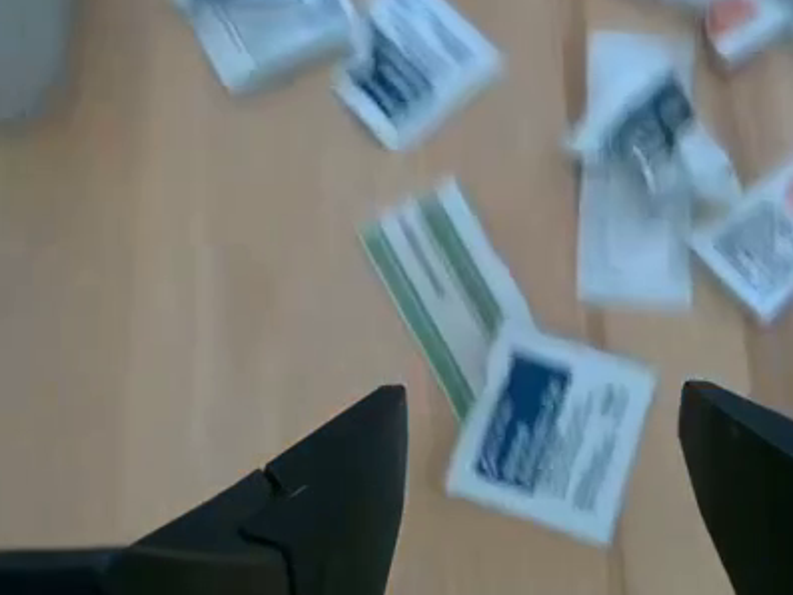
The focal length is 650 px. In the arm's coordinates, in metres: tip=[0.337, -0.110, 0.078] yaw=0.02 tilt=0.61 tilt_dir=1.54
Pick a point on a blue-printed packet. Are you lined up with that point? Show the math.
Blue-printed packet: at (548, 424)
Going straight down, the gripper lands at: (506, 430)
Gap right in the picture ≈ 0.012 m
Gap up in the picture ≈ 0.002 m
Picture right, in the arm's axes = (cos(yaw), sin(yaw)) = (cos(0.02), sin(0.02)) = (1.000, 0.020)
Picture up, in the arm's axes = (-sin(yaw), cos(yaw)) = (-0.020, 1.000)
Move = gap right * picture right + gap up * picture up = 0.012 * (1.000, 0.020) + 0.002 * (-0.020, 1.000) = (0.012, 0.002) m
Target = tip + move = (0.337, -0.110) + (0.012, 0.002) = (0.349, -0.108) m
Length of the move = sqrt(0.012^2 + 0.002^2) = 0.012 m
Lined up (within 0.02 m)? 0.012 < 0.02, so yes
